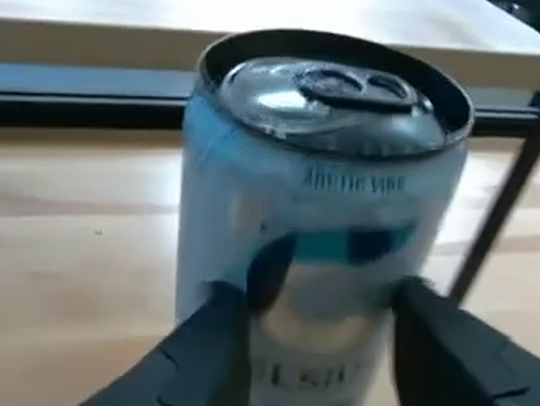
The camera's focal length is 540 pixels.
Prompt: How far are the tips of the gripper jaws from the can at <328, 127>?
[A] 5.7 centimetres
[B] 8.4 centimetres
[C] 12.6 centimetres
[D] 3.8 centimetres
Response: D

